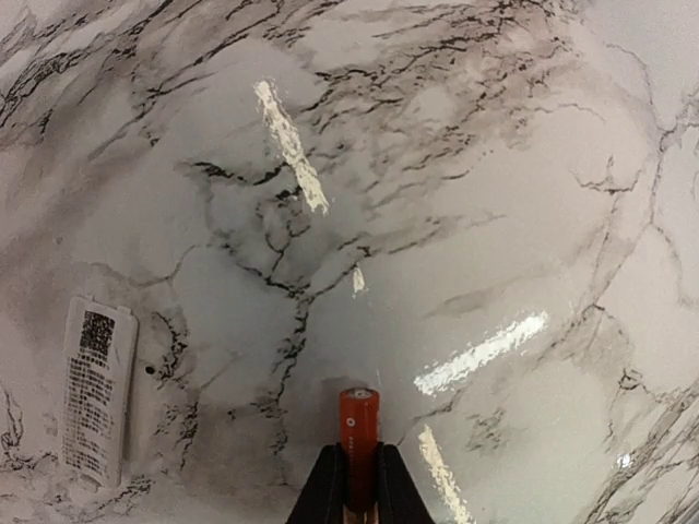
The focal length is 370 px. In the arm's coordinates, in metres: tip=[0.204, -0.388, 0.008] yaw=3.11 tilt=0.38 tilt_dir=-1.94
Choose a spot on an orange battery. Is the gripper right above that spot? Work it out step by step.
Orange battery: at (360, 401)
Spot straight below the gripper: (360, 461)
Error right in the image ≈ 0.000 m
Error up in the image ≈ 0.021 m
Image right, in the arm's axes = (cos(yaw), sin(yaw)) = (cos(3.11), sin(3.11)) = (-1.000, 0.032)
Image up, in the arm's axes = (-sin(yaw), cos(yaw)) = (-0.032, -1.000)
Move = error right × image right + error up × image up = 0.000 × (-1.000, 0.032) + 0.021 × (-0.032, -1.000) = (-0.001, -0.021) m
Goal = tip + move = (0.204, -0.388) + (-0.001, -0.021) = (0.203, -0.409) m
Length of the move = √((-0.001)² + (-0.021)²) = 0.021 m
Lined up (within 0.02 m)? 0.021 ≥ 0.02, so no
